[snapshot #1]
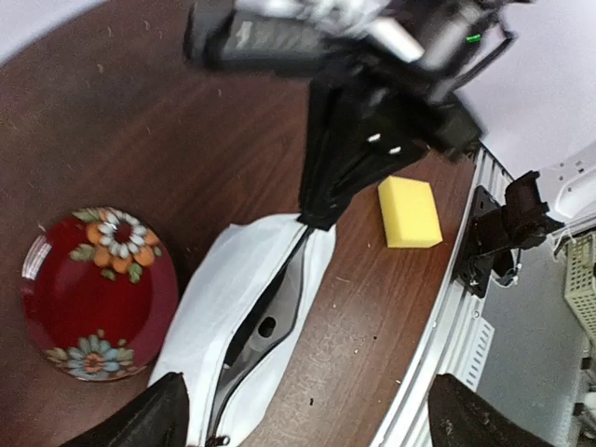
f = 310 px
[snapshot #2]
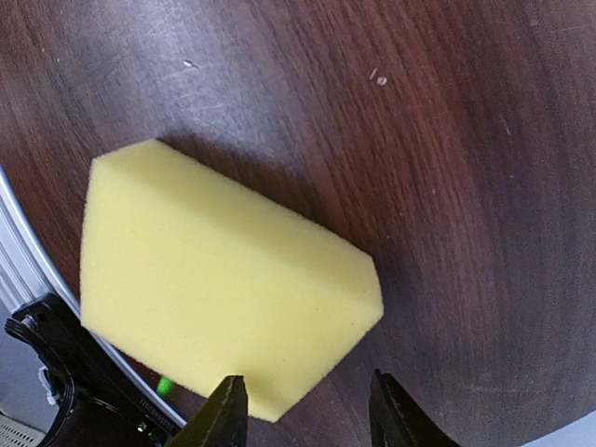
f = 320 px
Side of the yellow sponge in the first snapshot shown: right.
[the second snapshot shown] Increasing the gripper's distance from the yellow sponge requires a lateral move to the right.
